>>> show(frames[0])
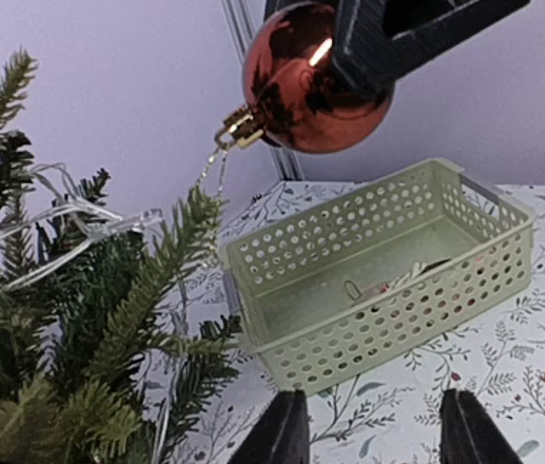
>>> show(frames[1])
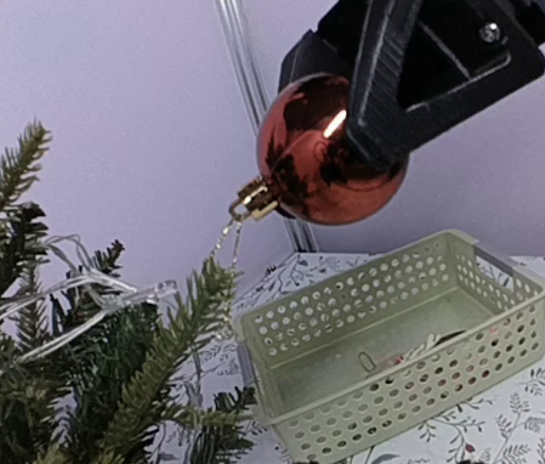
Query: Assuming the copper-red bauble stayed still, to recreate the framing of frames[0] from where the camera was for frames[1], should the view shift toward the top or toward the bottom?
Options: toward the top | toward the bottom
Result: toward the bottom
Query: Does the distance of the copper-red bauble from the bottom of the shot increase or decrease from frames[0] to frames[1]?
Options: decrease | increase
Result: decrease
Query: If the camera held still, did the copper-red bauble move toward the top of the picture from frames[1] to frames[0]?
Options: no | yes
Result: yes
